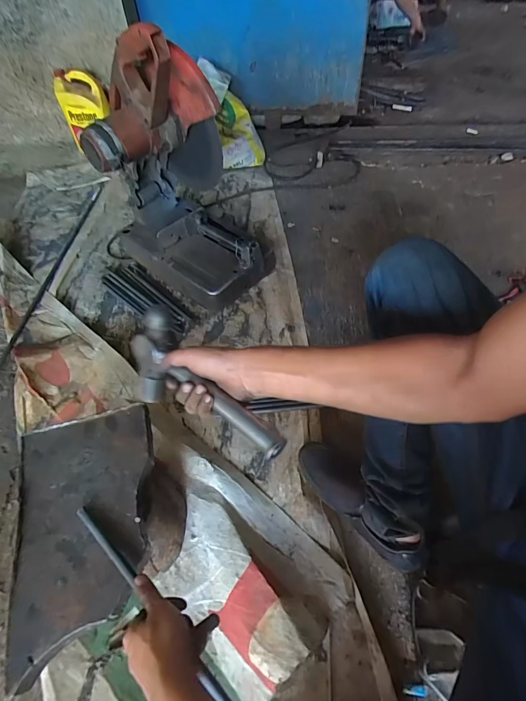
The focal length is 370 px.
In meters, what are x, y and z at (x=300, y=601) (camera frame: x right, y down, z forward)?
(0.059, 0.399, 0.588)

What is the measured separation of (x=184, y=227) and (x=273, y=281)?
31.3 cm

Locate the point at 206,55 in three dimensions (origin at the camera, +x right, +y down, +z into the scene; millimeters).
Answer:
(-252, -1312, 1645)

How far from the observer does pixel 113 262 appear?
119.4 cm

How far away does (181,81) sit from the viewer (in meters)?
0.853

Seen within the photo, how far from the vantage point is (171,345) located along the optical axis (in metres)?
0.497

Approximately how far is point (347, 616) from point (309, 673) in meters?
0.094

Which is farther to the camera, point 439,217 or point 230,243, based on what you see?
point 439,217

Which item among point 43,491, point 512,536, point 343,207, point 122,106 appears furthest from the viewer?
point 343,207

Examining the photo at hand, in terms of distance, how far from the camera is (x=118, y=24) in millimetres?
1484

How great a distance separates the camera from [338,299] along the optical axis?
1.023 meters

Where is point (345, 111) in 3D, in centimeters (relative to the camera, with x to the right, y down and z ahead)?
(36.5, -105.6, 163.8)

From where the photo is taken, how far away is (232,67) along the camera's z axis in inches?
64.46

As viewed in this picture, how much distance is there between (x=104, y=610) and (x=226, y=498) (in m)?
0.294

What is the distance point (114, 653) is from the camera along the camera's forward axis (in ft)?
1.894

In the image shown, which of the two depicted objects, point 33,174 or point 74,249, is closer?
point 74,249

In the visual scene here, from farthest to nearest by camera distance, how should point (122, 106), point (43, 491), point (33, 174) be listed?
point (33, 174), point (122, 106), point (43, 491)

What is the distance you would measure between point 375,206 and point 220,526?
42.86 inches

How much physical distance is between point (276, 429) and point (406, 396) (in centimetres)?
45.9

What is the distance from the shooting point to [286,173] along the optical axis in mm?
1479

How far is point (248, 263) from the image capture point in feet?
3.381

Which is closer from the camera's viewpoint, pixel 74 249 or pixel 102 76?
pixel 74 249

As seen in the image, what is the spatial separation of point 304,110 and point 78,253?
121.7 cm
